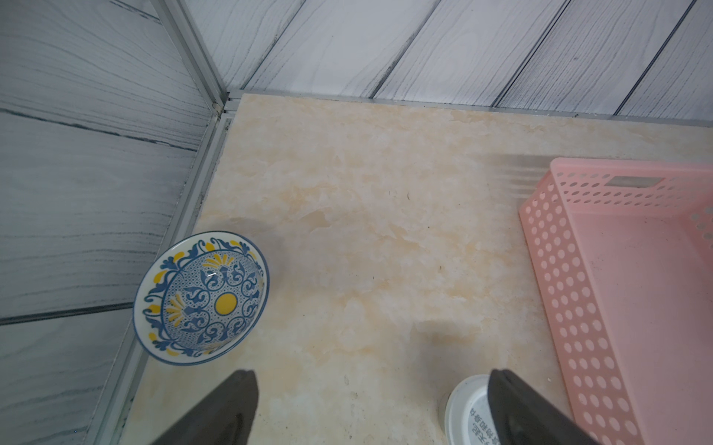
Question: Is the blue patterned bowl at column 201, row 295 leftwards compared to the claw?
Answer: Yes

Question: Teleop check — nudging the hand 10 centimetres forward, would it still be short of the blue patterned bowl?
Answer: Yes

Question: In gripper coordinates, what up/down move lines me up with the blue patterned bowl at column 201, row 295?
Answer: 9.2 centimetres down

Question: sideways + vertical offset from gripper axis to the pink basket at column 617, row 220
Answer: 35.7 centimetres right, 5.4 centimetres down

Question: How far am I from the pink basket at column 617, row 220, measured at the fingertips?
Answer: ~44.4 centimetres

